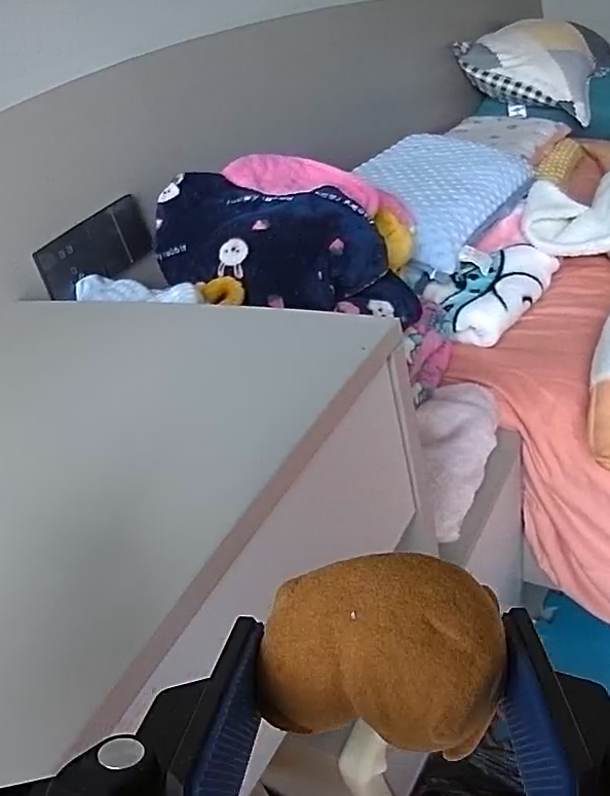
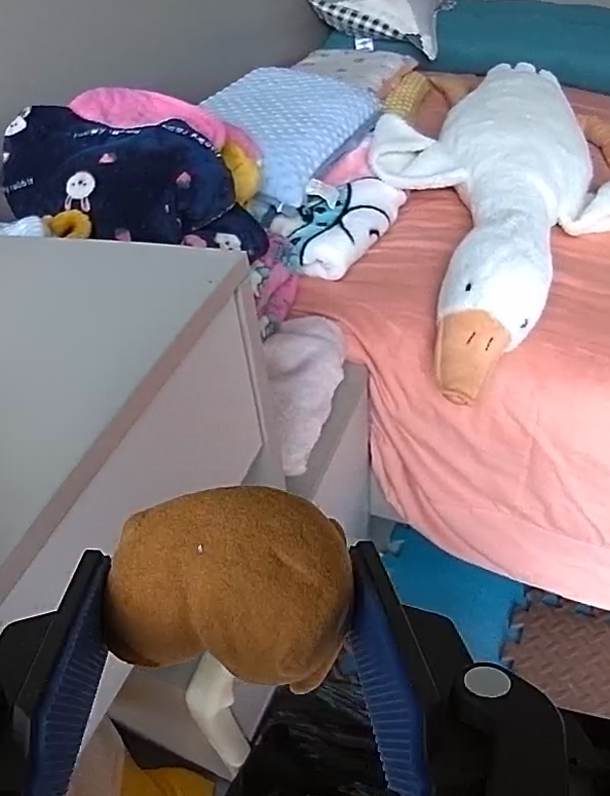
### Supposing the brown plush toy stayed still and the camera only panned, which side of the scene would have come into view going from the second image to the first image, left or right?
left

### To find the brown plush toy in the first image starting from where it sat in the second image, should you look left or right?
right

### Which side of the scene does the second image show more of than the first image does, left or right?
right

